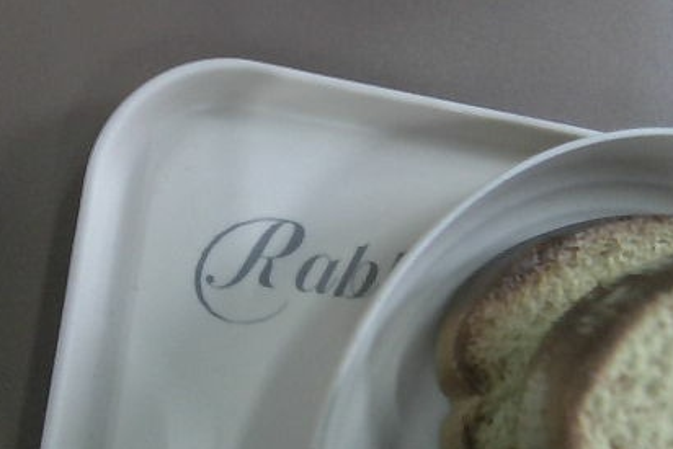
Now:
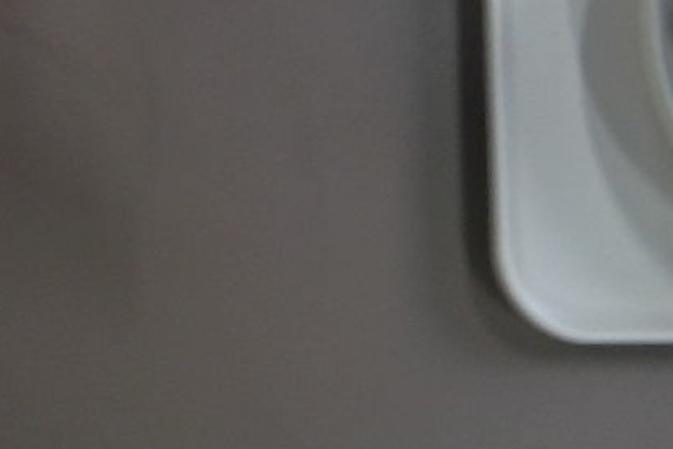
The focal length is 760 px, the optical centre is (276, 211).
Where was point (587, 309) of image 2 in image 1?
out of view
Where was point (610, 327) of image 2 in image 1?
out of view
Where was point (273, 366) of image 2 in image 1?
out of view
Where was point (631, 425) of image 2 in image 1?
out of view
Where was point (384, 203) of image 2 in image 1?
out of view
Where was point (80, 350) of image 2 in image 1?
out of view
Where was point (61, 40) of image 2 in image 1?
out of view
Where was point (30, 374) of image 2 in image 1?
out of view
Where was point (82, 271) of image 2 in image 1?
out of view
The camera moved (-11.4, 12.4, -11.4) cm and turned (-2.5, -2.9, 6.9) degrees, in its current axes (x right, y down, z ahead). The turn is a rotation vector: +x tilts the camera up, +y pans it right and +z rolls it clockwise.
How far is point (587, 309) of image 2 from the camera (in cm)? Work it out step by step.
Match in image 1: out of view, so can't triangulate
Depth by eye: about 29.1 cm
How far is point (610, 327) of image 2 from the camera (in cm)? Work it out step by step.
Match in image 1: out of view, so can't triangulate
Depth by eye: about 29.1 cm
